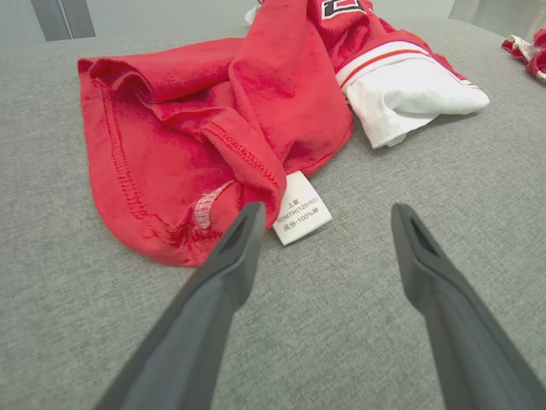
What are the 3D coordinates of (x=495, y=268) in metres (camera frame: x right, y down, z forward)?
(0.111, 0.032, 0.144)

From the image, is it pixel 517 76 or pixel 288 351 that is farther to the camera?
pixel 517 76

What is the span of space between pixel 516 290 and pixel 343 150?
11.8 cm

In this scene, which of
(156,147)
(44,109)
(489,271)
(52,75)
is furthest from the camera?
(52,75)

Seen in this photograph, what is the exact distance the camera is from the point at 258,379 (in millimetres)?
110

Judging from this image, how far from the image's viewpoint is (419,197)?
0.167m

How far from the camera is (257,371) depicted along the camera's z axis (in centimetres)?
11.1

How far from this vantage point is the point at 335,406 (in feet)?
0.348

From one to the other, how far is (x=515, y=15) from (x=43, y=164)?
3.417 meters

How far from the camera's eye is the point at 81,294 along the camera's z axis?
0.125 meters

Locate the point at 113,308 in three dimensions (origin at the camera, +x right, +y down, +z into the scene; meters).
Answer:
(-0.056, 0.037, 0.122)

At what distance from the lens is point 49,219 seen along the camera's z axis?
0.145 m

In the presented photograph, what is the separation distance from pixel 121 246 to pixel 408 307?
0.122 meters

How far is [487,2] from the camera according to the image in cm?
252.0

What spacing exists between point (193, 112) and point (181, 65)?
0.038 m

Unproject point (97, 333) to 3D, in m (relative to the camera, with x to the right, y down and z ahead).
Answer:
(-0.059, 0.044, 0.116)

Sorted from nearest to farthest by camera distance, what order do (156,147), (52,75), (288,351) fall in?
(288,351) < (156,147) < (52,75)

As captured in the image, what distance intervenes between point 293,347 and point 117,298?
0.067 meters

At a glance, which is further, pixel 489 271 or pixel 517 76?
pixel 517 76

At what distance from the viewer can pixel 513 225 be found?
0.532 ft

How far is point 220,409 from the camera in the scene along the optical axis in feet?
0.342

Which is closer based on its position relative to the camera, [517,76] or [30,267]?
[30,267]

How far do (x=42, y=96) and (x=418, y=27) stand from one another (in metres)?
0.436
